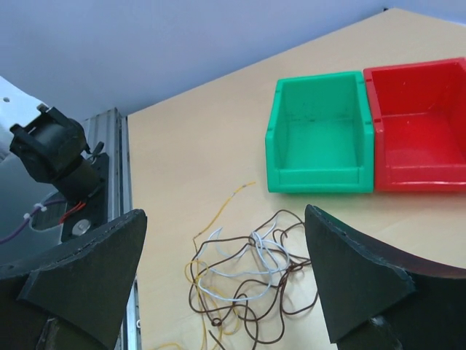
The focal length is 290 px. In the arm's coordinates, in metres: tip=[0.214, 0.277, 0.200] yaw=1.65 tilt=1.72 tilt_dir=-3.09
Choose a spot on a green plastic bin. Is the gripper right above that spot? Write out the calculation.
Green plastic bin: pixel (319, 136)
Spot straight below the gripper: (275, 340)
Gap right in the image ≈ 0.099 m
Gap up in the image ≈ 0.270 m
Image right, in the arm's axes = (cos(yaw), sin(yaw)) = (cos(1.65), sin(1.65)) = (-0.079, 0.997)
Image up, in the arm's axes = (-sin(yaw), cos(yaw)) = (-0.997, -0.079)
Move = gap right * image right + gap up * image up = 0.099 * (-0.079, 0.997) + 0.270 * (-0.997, -0.079) = (-0.277, 0.077) m
New position = tip + move = (0.214, 0.277) + (-0.277, 0.077) = (-0.063, 0.354) m
Distance to move = sqrt((-0.277)^2 + 0.077^2) = 0.288 m
Lined up (within 0.02 m)? 0.288 >= 0.02, so no
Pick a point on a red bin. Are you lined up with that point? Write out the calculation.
Red bin: pixel (418, 98)
Spot straight below the gripper: (275, 340)
Gap right in the image ≈ 0.237 m
Gap up in the image ≈ 0.271 m
Image right, in the arm's axes = (cos(yaw), sin(yaw)) = (cos(1.65), sin(1.65)) = (-0.079, 0.997)
Image up, in the arm's axes = (-sin(yaw), cos(yaw)) = (-0.997, -0.079)
Move = gap right * image right + gap up * image up = 0.237 * (-0.079, 0.997) + 0.271 * (-0.997, -0.079) = (-0.289, 0.215) m
New position = tip + move = (0.214, 0.277) + (-0.289, 0.215) = (-0.075, 0.492) m
Distance to move = sqrt((-0.289)^2 + 0.215^2) = 0.360 m
Lined up (within 0.02 m)? 0.360 >= 0.02, so no
